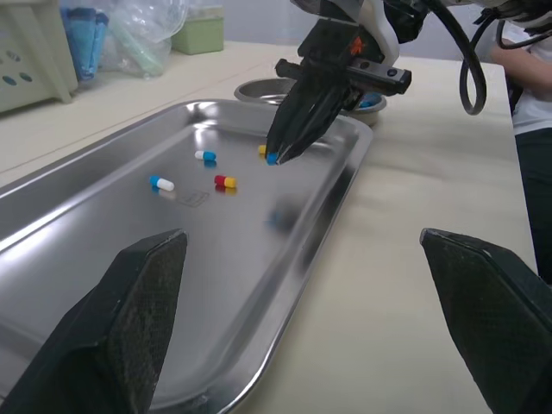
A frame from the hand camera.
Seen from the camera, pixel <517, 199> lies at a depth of 251 mm.
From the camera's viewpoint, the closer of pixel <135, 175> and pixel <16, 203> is pixel <16, 203>.
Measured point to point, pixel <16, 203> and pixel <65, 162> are 47 mm apart.
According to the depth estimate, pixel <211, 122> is 372 mm from the camera.
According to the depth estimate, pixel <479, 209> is 241 mm from the camera.
